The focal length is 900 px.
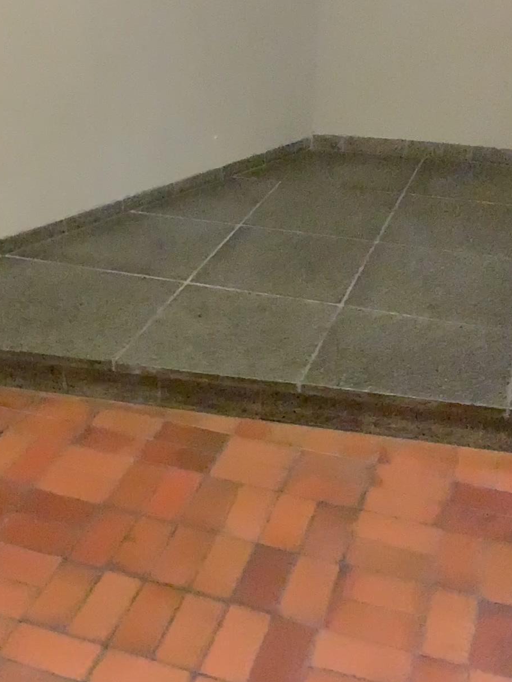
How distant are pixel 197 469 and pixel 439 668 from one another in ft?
2.73

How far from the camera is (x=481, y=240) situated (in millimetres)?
3503

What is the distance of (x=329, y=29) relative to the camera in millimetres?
4256

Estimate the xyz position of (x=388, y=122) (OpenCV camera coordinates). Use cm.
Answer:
(65, -107, 440)

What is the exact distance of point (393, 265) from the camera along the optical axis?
3272mm

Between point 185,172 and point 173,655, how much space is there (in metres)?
2.50

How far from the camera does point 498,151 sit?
170 inches

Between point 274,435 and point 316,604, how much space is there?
2.11 feet

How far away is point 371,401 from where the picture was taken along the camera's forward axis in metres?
2.53

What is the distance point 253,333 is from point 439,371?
0.57m

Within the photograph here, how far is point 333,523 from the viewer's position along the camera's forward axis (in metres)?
2.25

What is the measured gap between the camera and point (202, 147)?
396 cm

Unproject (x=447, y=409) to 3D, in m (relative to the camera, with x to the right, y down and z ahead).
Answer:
(0.53, 0.19, 2.51)

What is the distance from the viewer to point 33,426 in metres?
2.57

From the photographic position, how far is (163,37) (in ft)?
11.7

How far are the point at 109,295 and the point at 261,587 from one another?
4.26ft

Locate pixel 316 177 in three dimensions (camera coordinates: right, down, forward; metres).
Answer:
(0.28, -0.76, 4.15)
